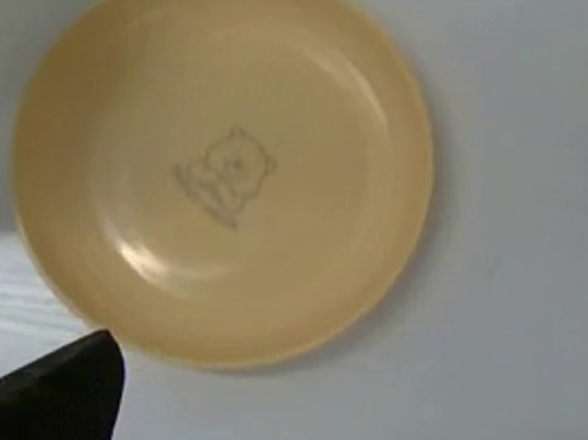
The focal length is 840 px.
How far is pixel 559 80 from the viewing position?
1.442 feet

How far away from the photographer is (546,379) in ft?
1.348

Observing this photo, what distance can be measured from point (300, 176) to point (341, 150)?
0.024m

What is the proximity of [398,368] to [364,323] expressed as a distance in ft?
0.092

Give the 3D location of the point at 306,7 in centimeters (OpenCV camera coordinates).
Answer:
(0.7, -10.7, 43.0)

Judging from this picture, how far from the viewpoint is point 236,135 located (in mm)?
431

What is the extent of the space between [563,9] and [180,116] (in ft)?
0.698

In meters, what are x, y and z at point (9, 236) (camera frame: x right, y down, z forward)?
(-0.137, 0.008, 0.426)

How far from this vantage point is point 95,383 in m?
0.141

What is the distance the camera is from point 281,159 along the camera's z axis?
429 mm

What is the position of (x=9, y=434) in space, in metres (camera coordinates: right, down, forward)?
(-0.036, 0.028, 0.111)

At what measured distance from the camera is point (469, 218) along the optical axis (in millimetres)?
426

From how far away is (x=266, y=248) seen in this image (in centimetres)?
42.1

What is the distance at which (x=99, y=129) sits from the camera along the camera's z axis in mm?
430

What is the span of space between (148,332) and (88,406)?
0.908 feet

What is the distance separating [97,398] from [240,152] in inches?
11.59

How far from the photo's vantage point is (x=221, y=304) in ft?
1.363

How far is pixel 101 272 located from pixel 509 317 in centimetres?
20.3
